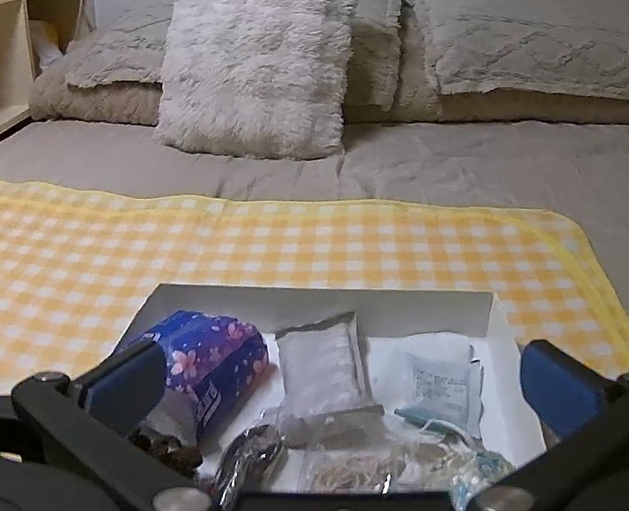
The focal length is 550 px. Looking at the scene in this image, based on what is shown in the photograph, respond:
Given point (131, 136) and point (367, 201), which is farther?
point (131, 136)

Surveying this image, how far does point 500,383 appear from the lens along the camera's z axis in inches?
16.67

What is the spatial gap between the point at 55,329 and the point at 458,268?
441 millimetres

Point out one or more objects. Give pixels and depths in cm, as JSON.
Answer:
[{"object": "box", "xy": [322, 304], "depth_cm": 49.8}, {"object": "tissue pack", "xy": [210, 360], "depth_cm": 40.2}, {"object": "grey packet", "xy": [325, 368], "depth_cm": 42.9}, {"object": "white sachet", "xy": [439, 386], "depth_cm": 42.4}]

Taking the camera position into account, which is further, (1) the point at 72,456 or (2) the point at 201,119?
(2) the point at 201,119

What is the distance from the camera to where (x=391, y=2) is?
3.645ft

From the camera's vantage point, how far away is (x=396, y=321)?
495 millimetres

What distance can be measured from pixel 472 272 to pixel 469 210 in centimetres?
14.8

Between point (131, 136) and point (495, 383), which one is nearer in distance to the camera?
point (495, 383)

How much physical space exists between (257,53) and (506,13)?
1.791 ft

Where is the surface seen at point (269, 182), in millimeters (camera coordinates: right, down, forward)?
(-69, -110, 825)

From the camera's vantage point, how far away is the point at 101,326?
534mm

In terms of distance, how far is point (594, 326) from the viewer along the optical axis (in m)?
0.49

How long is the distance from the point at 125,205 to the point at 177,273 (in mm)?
204

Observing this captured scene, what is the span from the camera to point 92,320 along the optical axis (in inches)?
21.30

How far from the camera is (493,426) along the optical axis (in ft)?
1.30

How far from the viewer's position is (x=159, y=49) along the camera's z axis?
1014 millimetres

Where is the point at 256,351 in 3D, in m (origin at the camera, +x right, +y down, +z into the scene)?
(-0.048, 0.079, 0.451)
